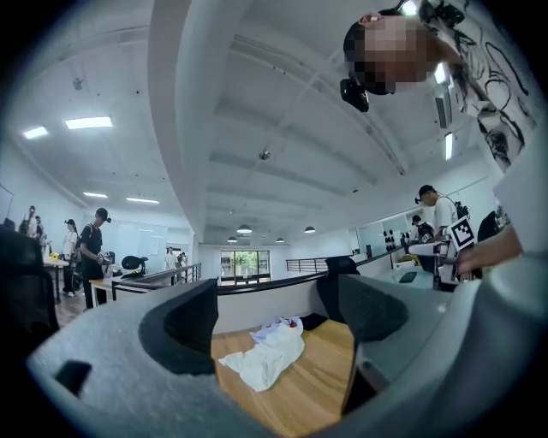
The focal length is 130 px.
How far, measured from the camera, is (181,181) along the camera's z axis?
1.50 metres

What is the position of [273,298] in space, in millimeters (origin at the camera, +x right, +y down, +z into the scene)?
(-32, 564, 790)

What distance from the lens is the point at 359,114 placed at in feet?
5.63

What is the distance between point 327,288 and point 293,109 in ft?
9.13

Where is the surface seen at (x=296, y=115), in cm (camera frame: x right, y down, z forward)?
(35.8, -195.4, 212.7)

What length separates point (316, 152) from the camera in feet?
10.07

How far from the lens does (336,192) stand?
16.804ft

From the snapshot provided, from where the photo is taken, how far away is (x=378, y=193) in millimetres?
4416

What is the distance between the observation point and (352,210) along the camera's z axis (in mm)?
5247

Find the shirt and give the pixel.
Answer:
[266,356]

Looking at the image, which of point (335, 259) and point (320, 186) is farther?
point (320, 186)

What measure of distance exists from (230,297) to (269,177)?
3698 mm

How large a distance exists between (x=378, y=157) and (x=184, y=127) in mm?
4581

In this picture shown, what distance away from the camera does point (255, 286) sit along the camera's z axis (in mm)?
822

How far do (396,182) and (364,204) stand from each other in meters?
1.57

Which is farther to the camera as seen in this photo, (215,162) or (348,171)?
(348,171)

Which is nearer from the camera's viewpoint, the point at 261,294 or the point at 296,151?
the point at 261,294

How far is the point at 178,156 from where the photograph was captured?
1.06 meters
